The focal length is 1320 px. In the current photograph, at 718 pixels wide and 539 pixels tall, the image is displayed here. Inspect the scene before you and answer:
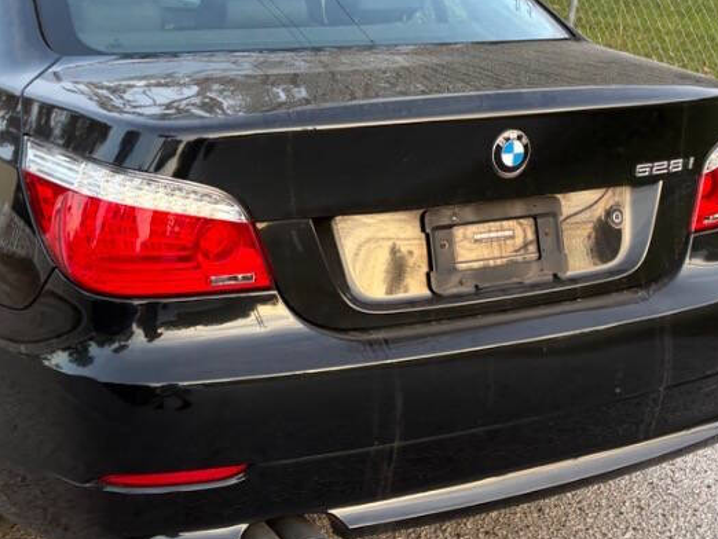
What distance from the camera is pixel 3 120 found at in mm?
2662

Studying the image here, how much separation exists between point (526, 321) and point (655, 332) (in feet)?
1.07

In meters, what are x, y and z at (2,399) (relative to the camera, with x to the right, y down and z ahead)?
(-0.70, 0.25, 2.63)

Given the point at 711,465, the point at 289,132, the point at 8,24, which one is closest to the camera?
the point at 289,132

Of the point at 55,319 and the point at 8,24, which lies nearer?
the point at 55,319

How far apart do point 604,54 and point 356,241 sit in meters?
1.12

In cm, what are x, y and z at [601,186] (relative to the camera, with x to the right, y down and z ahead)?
(51, -18, 278)

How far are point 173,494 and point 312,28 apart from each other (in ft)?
4.06

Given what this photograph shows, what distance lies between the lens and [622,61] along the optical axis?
3200 mm

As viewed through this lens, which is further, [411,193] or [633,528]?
[633,528]

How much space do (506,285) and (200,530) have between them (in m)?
0.77

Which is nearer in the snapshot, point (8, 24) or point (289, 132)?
point (289, 132)

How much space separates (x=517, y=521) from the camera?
3.47 metres

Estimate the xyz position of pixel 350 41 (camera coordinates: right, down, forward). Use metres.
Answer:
(-0.02, -0.55, 3.12)

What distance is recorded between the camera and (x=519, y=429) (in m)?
2.71

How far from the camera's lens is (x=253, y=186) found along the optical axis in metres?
2.42

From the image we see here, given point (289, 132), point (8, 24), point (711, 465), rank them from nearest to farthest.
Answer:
point (289, 132), point (8, 24), point (711, 465)

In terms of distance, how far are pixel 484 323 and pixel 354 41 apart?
0.84m

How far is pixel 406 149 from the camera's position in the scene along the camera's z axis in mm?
2522

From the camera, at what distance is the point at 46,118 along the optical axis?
255 cm

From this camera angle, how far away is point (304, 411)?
2.49m

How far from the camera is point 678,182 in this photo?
2.91 m

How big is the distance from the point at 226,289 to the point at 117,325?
0.21 metres
